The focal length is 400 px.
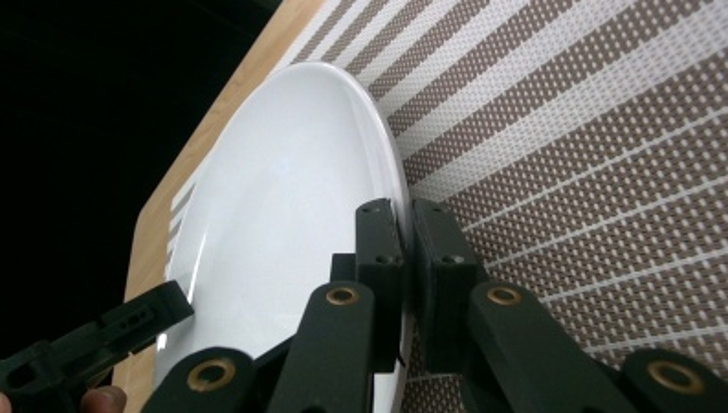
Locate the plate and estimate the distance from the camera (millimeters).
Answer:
(283, 189), 186 millimeters

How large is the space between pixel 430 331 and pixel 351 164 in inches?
3.03

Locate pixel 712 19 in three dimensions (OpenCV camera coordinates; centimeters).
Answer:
(7.2, -3.9, 8.2)

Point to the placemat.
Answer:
(604, 173)

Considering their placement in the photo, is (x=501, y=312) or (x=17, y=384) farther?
(x=17, y=384)

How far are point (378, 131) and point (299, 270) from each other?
0.275 ft

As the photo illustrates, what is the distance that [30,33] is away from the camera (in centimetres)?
91.8

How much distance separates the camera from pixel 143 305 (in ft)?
0.699

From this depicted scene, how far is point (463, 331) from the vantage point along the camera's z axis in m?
0.074

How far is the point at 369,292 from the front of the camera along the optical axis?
7.0cm

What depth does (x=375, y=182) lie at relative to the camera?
0.118 metres

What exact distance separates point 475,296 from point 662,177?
0.050 m

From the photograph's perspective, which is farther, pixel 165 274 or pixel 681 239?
pixel 165 274

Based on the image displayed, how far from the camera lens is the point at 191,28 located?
108.7 cm

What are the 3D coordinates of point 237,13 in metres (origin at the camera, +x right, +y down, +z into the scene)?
(-0.361, -0.549, 1.137)

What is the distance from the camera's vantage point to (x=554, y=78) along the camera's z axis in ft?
0.350

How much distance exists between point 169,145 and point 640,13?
125.7 cm

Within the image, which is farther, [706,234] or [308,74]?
[308,74]

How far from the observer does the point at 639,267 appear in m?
0.083
